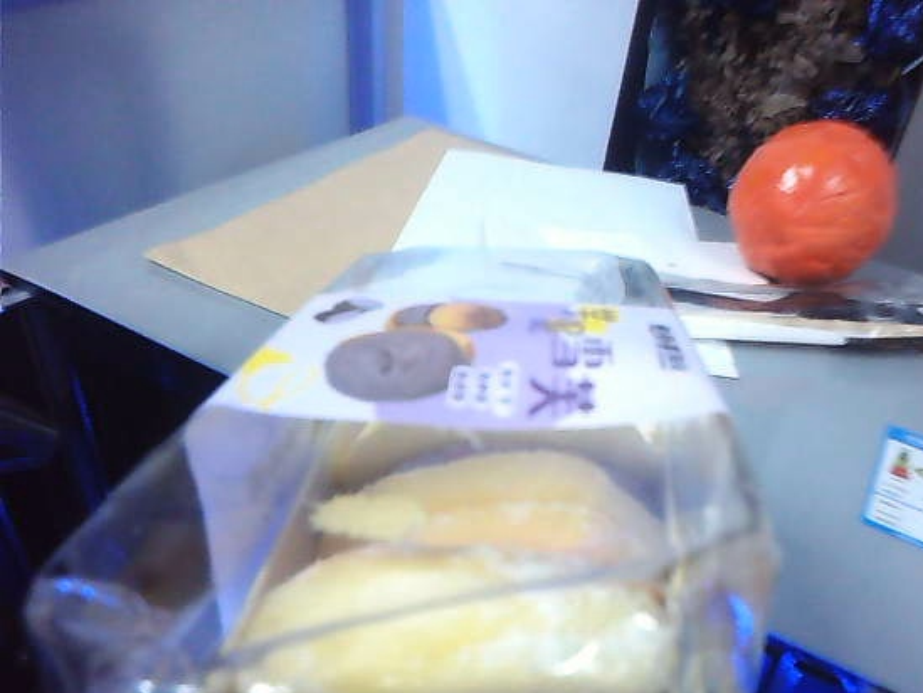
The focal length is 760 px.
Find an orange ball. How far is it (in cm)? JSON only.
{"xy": [812, 201], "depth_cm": 34.9}
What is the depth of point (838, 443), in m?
0.293
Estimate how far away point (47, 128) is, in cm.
48.4
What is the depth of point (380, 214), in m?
0.388
